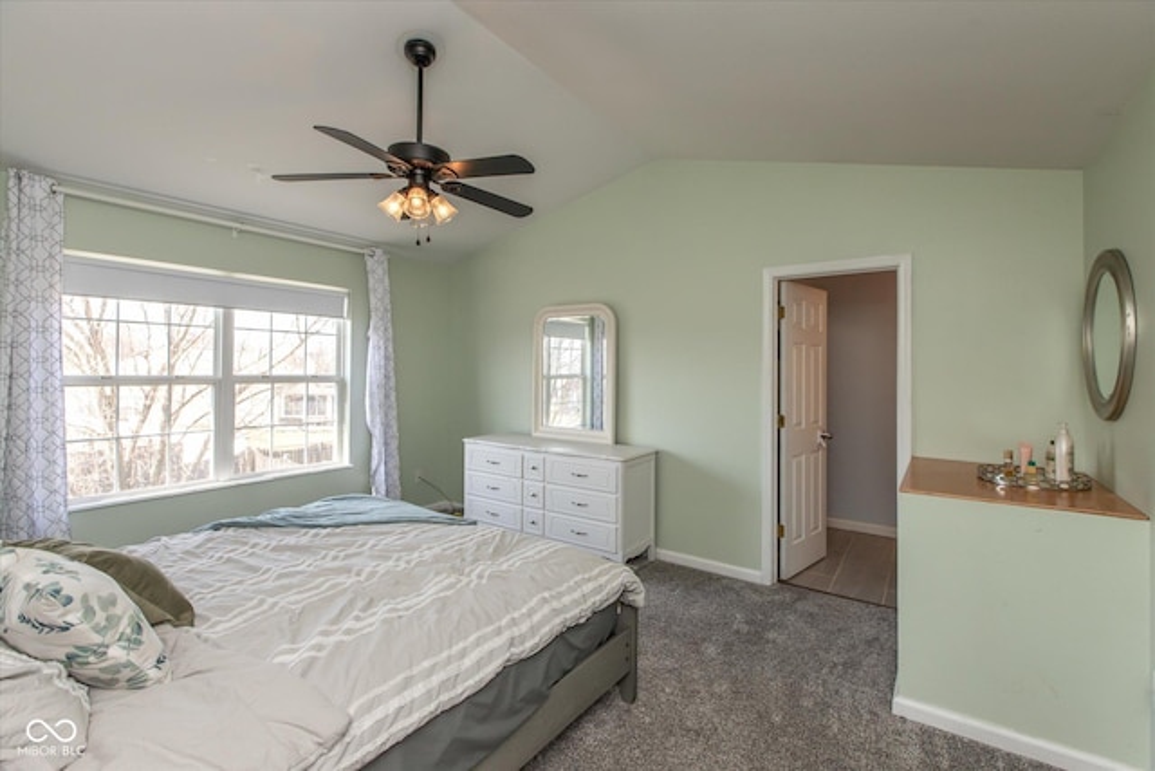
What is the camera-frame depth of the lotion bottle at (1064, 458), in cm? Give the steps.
Edges: (1063, 425), (1063, 484)
Physical size across the view ≈ 23.4 cm
Size in pixels = 484 - 425 = 59 px
Focal length ≈ 550 px
Depth = focal length · physical size / size in pixels = 550 · 23.4 / 59 = 218.1 cm
